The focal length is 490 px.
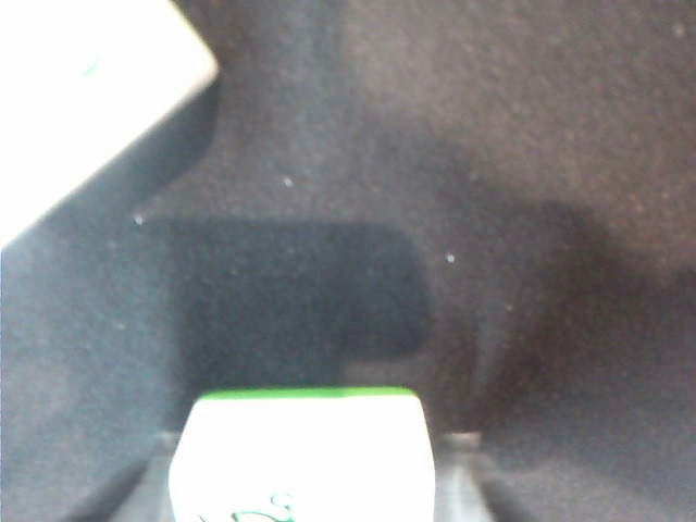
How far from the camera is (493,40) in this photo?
76 mm

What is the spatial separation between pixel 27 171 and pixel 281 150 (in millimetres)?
36

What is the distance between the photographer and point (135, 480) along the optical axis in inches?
3.26

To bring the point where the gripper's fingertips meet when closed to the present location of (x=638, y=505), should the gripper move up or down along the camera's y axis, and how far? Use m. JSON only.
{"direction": "down", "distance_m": 0.020}

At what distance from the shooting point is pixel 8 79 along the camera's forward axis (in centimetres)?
5.6

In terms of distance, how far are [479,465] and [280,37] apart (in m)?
0.078

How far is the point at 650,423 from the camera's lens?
0.361 ft

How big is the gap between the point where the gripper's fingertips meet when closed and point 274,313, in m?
0.029

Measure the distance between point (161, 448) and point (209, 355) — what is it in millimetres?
19

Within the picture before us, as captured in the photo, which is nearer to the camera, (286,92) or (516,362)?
(286,92)

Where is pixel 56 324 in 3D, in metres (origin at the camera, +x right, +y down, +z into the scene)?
(-0.058, 0.012, 0.095)

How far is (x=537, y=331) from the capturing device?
9.9cm

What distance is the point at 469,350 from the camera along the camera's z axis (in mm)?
100

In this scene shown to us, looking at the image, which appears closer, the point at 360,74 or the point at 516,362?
the point at 360,74

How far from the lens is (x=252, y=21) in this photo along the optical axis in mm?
74

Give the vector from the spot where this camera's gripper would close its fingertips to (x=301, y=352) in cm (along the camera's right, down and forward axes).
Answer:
(-0.2, -2.0, 0.5)

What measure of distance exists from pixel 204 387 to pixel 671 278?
94 mm

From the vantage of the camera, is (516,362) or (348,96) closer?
(348,96)

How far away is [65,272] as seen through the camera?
9.1 cm

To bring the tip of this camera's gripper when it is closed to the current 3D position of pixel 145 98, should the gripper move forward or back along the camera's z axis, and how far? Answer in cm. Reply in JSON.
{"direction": "back", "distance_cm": 3.8}

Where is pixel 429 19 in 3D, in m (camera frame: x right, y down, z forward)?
(0.011, -0.036, 0.074)

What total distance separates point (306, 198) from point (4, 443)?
8.8 cm

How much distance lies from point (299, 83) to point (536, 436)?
0.293 ft

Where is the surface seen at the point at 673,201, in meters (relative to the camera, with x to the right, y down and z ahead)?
(0.056, -0.011, 0.088)

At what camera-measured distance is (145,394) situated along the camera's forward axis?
0.103m
